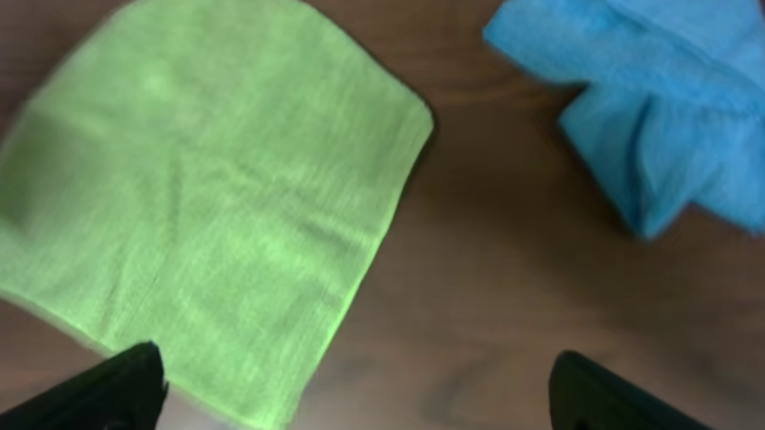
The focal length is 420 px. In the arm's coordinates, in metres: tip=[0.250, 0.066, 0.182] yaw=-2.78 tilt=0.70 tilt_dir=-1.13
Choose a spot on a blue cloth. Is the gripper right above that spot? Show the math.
Blue cloth: pixel (667, 123)
Spot straight below the gripper: (374, 355)
Offset right in the picture ≈ 0.198 m
Offset up in the picture ≈ 0.151 m
Picture right, in the arm's axes = (cos(yaw), sin(yaw)) = (cos(-2.78), sin(-2.78)) = (-0.935, -0.354)
Picture up, in the arm's axes = (-sin(yaw), cos(yaw)) = (0.354, -0.935)
Move = offset right × picture right + offset up × picture up = 0.198 × (-0.935, -0.354) + 0.151 × (0.354, -0.935) = (-0.132, -0.211) m
New position = tip + move = (0.250, 0.066) + (-0.132, -0.211) = (0.118, -0.145) m
Length of the move = √((-0.132)² + (-0.211)²) = 0.249 m
Lined up (within 0.02 m)? 0.249 ≥ 0.02, so no
